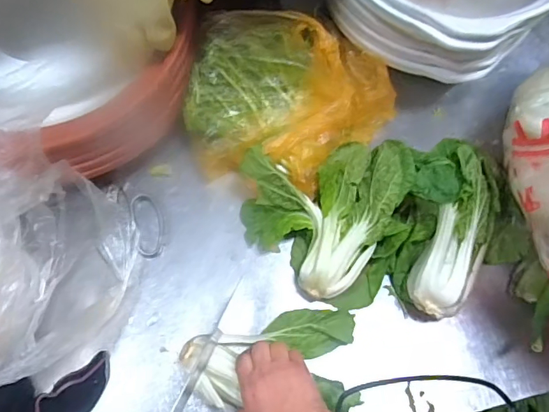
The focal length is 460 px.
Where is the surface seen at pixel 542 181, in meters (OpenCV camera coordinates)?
(0.264, -0.025, 0.476)

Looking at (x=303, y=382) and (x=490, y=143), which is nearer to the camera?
(x=303, y=382)

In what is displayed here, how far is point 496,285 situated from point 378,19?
372mm

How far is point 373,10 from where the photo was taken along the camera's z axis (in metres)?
0.584

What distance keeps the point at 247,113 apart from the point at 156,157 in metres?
0.150

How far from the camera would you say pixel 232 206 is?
2.049 feet

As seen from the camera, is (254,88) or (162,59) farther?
(254,88)

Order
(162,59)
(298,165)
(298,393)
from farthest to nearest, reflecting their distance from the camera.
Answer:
1. (298,165)
2. (162,59)
3. (298,393)

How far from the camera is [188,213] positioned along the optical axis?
626 millimetres

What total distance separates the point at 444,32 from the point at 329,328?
15.15 inches

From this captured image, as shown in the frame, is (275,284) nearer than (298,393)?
No

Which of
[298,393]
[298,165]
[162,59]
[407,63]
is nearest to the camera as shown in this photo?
[298,393]

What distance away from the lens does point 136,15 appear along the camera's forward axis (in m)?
0.446

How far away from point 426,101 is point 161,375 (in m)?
0.536

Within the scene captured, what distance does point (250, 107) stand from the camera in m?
0.587

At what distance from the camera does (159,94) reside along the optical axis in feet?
1.849

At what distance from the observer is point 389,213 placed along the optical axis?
53.3 cm

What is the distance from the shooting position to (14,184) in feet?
1.443

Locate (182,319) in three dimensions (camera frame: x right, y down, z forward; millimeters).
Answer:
(-116, 142, 577)

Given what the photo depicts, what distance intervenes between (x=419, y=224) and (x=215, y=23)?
0.356 m

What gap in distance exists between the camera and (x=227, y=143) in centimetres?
57.5

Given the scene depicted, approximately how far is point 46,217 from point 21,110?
0.497ft

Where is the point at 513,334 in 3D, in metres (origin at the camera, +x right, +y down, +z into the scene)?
(0.293, 0.158, 0.595)
